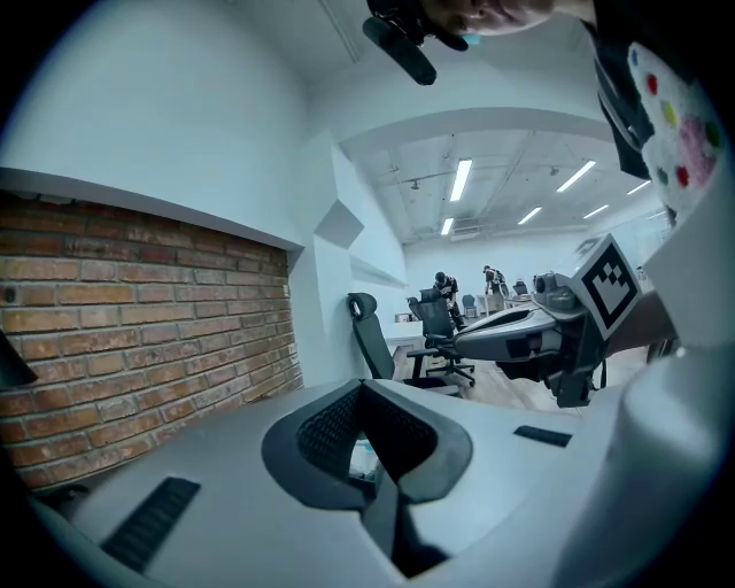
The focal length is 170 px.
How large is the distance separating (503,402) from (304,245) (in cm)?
212.5

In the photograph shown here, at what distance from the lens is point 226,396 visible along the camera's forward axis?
472mm

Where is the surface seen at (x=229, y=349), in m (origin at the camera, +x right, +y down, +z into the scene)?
(-0.515, 0.207, 0.529)

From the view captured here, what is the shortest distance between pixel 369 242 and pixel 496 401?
7.210ft

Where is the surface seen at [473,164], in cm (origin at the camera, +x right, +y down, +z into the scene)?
(198.3, -241.7, 246.0)

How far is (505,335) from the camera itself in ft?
0.445

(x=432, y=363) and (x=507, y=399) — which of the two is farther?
(x=432, y=363)

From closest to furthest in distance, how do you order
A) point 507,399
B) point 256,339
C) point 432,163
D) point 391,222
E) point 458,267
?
point 256,339 < point 507,399 < point 432,163 < point 391,222 < point 458,267

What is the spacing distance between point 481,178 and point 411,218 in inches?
80.01

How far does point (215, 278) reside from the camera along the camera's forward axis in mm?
514

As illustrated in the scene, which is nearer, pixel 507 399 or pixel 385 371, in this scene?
pixel 385 371

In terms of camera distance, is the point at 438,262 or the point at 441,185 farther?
the point at 438,262

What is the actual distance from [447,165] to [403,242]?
110.52 inches

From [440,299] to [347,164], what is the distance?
1.980m

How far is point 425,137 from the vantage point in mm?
920

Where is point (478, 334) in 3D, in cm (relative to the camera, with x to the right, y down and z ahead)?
(11.5, 4.2, 15.8)

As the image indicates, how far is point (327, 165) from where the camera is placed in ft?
2.636

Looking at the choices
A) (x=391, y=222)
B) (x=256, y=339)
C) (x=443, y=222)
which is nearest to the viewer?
(x=256, y=339)

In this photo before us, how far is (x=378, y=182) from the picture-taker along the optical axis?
277.2 centimetres

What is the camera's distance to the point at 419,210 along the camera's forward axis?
4093mm

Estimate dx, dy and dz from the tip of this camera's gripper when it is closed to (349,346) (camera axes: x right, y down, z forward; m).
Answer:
(-0.114, 0.266, 0.923)

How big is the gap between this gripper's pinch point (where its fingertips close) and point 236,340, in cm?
69.7

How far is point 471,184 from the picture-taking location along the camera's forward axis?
3.085 metres

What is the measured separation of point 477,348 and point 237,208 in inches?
29.57

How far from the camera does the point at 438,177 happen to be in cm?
282.3

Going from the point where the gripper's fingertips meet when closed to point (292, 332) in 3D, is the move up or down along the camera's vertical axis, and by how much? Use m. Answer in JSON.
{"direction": "down", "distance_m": 0.150}

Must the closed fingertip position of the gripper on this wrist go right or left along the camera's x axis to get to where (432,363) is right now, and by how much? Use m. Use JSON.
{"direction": "right", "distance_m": 0.899}
